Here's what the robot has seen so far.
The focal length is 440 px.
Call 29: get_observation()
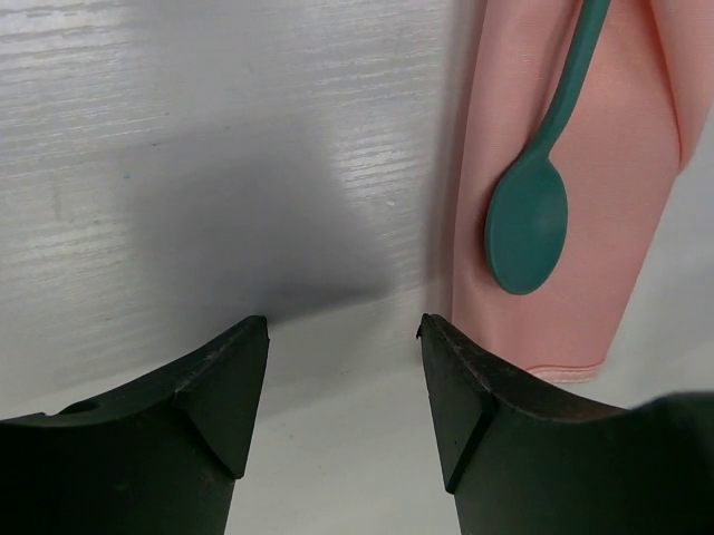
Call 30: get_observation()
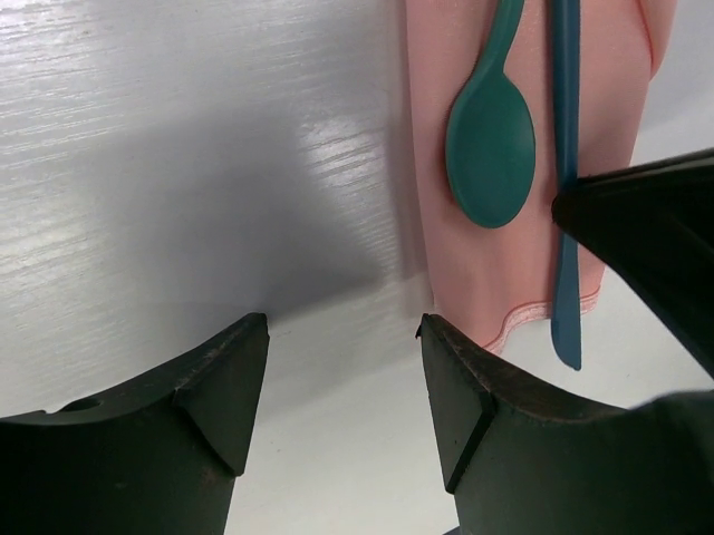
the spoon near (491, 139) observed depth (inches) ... 6
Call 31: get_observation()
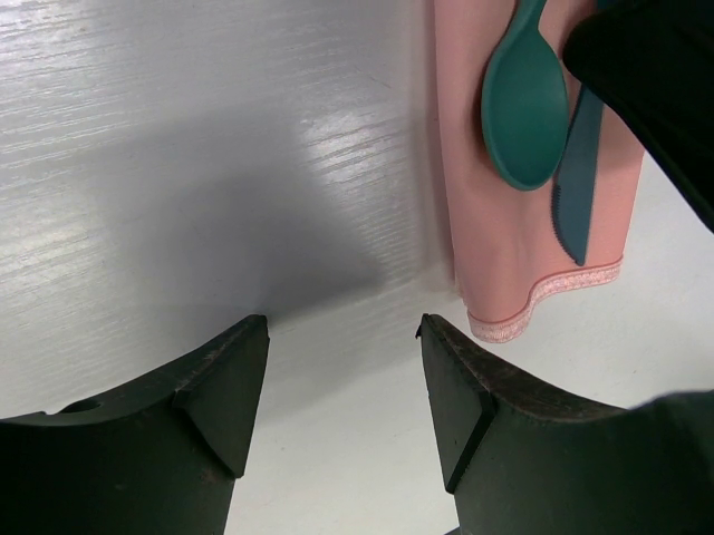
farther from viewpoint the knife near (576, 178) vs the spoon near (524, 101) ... knife
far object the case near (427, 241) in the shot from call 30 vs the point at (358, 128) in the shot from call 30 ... case near (427, 241) in the shot from call 30
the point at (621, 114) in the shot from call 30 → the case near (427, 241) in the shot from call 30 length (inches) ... 3
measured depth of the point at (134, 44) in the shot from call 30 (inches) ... 4
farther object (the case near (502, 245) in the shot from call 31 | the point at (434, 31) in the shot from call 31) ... case near (502, 245) in the shot from call 31
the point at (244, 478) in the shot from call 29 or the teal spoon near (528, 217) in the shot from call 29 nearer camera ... teal spoon near (528, 217) in the shot from call 29
